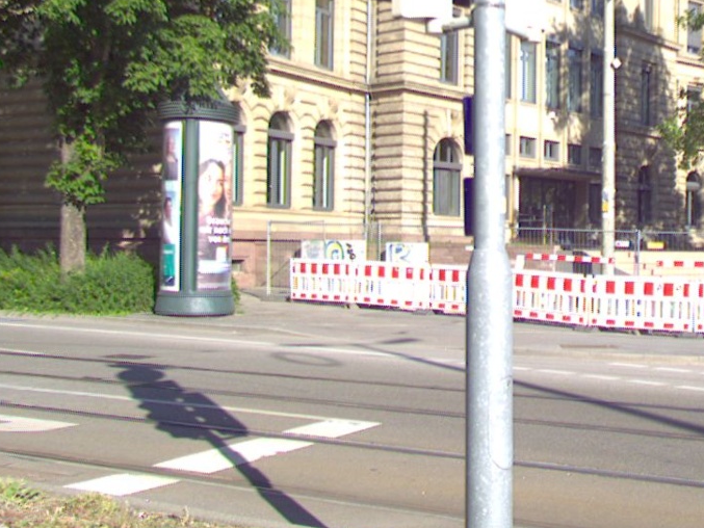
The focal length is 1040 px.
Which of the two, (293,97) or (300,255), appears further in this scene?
(293,97)

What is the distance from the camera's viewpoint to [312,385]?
37.2 feet

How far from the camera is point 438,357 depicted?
15287 mm

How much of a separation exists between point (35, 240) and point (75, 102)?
33.6 ft

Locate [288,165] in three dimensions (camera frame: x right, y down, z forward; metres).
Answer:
(-1.98, -3.14, 34.24)

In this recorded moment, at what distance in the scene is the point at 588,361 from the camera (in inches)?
583

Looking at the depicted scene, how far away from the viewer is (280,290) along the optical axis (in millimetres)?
31297

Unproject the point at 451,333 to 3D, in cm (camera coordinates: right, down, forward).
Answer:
(191, 127, 1957)

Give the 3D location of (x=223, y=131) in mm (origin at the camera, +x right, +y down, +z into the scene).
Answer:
(-2657, -2718, 22234)

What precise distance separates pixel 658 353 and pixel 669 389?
3803 mm

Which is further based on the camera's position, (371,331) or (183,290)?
(183,290)

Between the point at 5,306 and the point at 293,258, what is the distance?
31.5 feet

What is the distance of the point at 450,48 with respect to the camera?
40506 millimetres

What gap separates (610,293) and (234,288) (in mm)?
9617

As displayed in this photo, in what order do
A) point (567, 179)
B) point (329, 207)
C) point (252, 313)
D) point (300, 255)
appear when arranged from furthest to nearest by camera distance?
point (567, 179) > point (329, 207) > point (300, 255) > point (252, 313)

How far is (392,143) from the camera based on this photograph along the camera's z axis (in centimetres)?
3607

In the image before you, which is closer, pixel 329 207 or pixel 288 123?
pixel 288 123

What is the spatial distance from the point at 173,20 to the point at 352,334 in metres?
8.84

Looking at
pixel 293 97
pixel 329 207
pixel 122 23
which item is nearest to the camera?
pixel 122 23

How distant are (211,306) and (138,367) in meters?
8.75

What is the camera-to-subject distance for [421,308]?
76.3 ft

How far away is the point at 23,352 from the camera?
15.0 m

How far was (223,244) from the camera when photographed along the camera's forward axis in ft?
73.2
